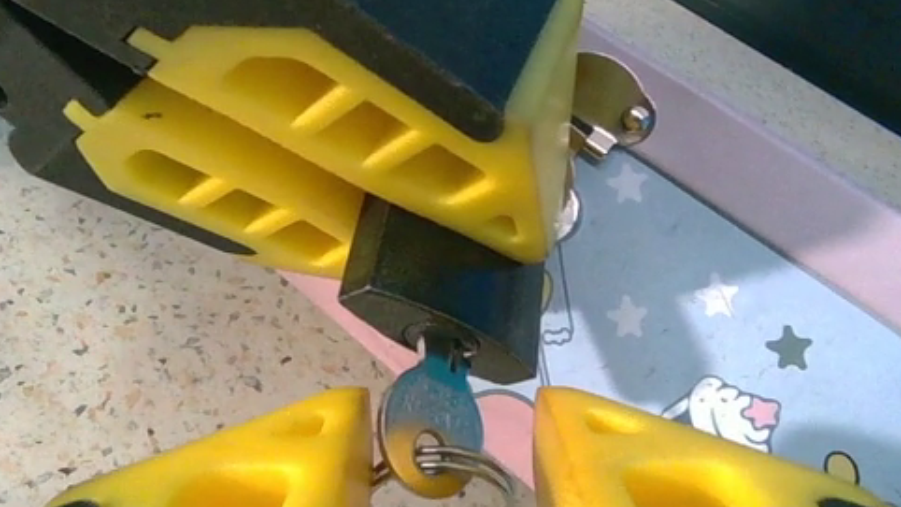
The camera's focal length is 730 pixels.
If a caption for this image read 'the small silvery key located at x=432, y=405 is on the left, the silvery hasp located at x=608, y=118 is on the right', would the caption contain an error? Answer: no
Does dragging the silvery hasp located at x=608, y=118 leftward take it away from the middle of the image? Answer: no
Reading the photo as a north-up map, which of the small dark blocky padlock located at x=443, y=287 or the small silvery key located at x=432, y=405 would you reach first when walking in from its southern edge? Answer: the small silvery key
